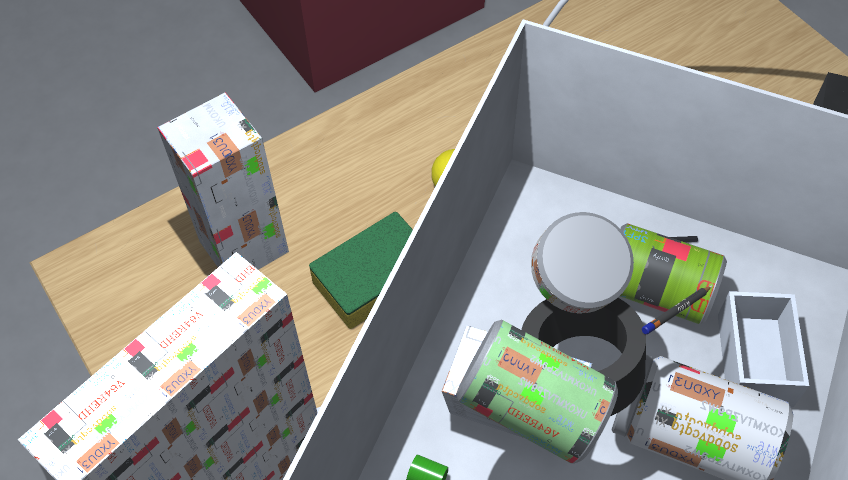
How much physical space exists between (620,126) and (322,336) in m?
0.38

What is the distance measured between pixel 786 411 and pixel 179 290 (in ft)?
2.03

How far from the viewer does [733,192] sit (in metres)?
1.05

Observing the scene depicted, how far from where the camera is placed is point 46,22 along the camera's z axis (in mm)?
2344

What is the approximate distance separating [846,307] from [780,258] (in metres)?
0.08

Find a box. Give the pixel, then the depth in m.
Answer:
[226, 182], 0.943 m

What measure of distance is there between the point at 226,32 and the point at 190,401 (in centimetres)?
176.1

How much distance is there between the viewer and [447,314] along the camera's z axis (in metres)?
1.05

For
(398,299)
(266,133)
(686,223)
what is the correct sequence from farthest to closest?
(266,133) > (686,223) > (398,299)

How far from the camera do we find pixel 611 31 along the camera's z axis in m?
1.27

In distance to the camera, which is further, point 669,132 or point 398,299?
point 669,132

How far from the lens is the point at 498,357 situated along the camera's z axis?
30.20 inches

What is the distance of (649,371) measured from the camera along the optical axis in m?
0.92

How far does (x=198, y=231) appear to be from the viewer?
1068 millimetres

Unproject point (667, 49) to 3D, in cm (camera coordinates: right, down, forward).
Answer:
(30.4, -23.8, 125.1)

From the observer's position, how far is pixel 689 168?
41.14 inches

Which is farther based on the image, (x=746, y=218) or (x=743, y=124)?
(x=746, y=218)

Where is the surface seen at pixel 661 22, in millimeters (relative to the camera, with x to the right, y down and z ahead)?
(302, -277, 1276)
